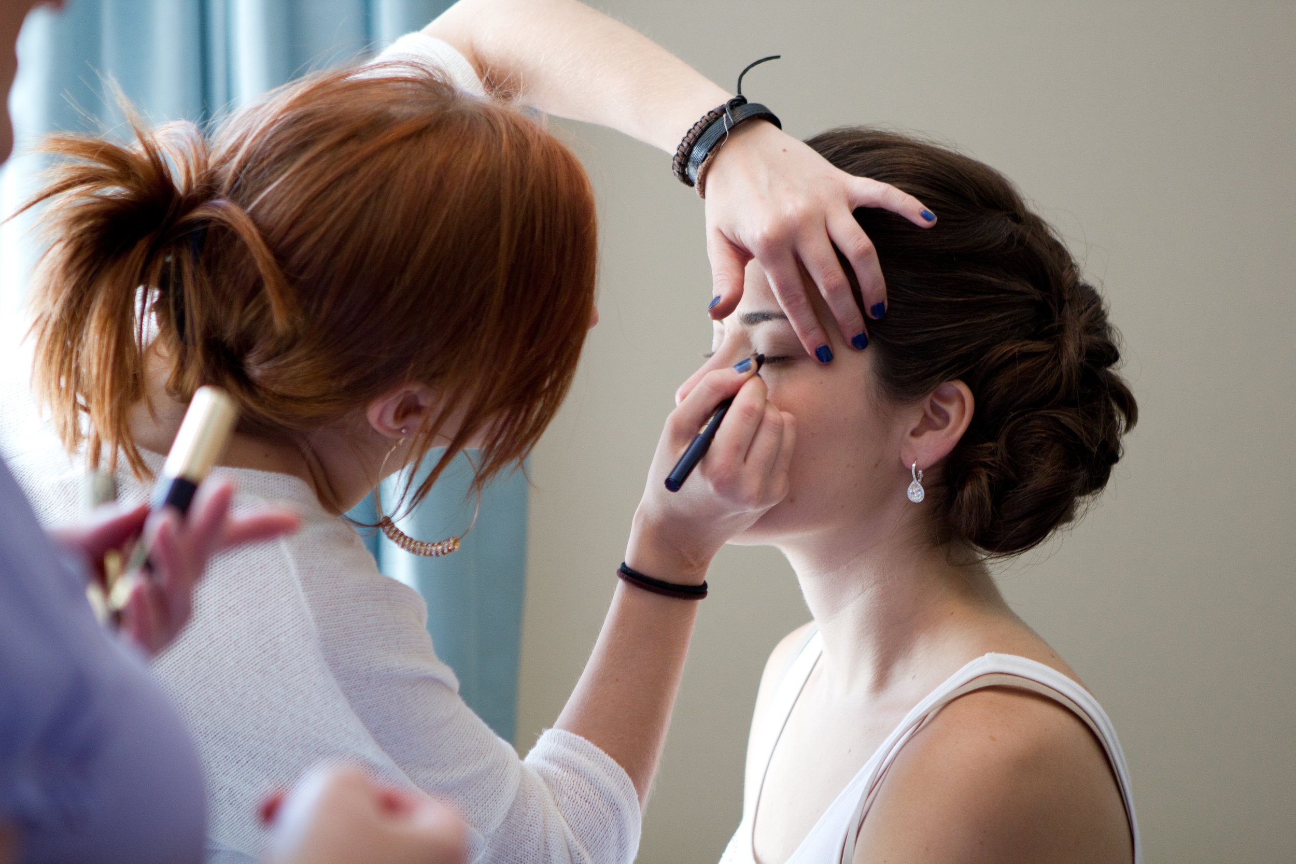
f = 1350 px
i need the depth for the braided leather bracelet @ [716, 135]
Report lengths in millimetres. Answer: Approximately 736 millimeters
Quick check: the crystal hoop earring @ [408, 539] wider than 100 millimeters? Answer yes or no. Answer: No
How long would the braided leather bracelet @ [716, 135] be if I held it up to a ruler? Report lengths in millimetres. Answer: Approximately 88 millimeters
